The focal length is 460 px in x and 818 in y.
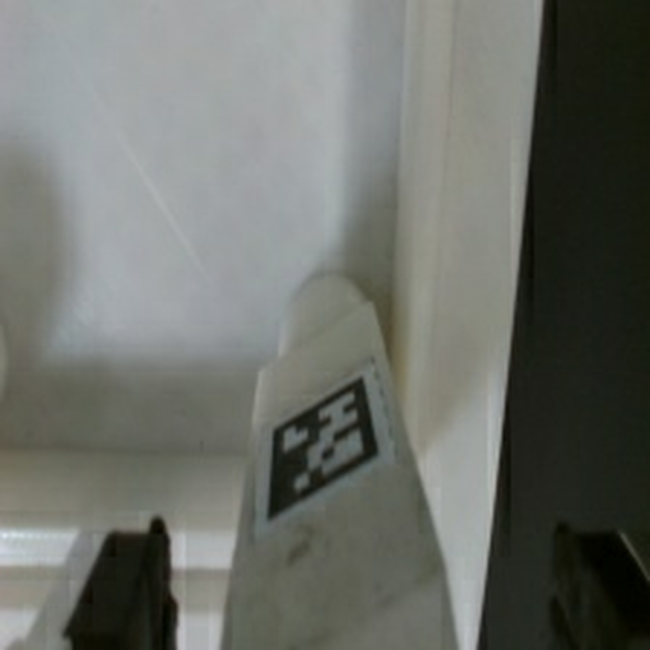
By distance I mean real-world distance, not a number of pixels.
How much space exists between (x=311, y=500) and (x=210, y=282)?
0.076m

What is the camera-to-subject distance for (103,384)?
0.470 ft

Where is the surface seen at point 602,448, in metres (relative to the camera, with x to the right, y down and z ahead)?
(0.095, 0.025, 0.160)

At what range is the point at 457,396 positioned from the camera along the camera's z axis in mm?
124

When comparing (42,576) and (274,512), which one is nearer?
(274,512)

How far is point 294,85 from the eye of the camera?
133 millimetres

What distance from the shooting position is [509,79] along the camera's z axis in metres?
0.111

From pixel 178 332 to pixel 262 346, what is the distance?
0.085 feet

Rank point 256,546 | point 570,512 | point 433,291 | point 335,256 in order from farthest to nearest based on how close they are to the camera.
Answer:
point 570,512 → point 335,256 → point 433,291 → point 256,546

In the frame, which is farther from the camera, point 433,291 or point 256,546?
point 433,291

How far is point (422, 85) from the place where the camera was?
0.361ft

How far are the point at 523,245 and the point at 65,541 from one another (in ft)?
0.465

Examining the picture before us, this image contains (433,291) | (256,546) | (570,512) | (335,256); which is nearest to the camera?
(256,546)

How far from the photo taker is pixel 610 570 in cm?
7.4

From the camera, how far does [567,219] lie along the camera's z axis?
0.476ft

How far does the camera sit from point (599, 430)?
159 millimetres

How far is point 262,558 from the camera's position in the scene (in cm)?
7.1

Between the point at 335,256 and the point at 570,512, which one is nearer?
the point at 335,256

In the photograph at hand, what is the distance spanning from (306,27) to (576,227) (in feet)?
0.299

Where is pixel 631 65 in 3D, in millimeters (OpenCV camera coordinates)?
(91, -43, 138)

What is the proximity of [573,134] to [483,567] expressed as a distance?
0.257 ft

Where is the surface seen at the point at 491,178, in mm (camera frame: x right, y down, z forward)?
(40, -20, 115)

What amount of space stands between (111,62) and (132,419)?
0.061 meters
